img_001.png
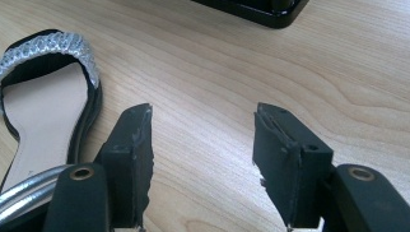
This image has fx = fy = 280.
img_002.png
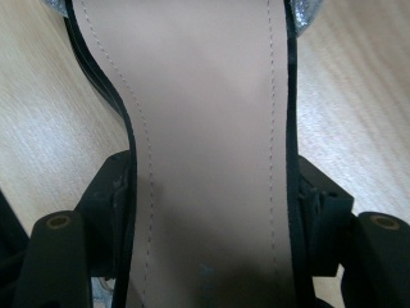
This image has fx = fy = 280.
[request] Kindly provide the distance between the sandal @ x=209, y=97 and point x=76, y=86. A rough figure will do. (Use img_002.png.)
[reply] About 7 cm
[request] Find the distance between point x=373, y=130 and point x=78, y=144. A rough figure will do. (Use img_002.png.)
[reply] About 13 cm
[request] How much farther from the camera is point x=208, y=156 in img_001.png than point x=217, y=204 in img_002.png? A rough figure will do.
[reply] 11 cm
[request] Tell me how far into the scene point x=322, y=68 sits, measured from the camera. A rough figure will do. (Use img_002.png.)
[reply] About 12 cm
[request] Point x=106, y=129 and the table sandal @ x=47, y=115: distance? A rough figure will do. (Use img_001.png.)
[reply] About 5 cm
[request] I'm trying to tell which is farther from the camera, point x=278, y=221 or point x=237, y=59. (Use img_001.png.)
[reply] Point x=237, y=59
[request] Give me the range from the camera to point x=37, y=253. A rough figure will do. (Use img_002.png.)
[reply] About 5 cm
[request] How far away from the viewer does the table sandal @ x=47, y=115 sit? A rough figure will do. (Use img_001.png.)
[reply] About 20 cm
